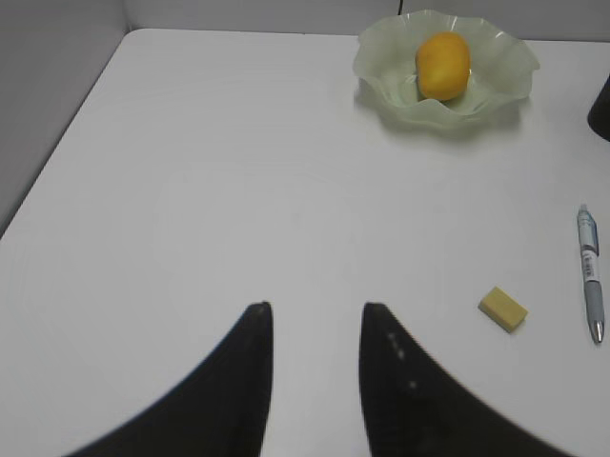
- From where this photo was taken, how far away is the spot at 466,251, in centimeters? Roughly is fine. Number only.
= 43
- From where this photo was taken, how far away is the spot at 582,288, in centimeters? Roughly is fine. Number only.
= 41
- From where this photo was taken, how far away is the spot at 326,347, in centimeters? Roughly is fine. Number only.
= 37
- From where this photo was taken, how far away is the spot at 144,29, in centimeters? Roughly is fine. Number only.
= 70
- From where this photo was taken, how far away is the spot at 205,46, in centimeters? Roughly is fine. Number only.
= 67
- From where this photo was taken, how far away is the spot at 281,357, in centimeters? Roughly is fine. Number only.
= 37
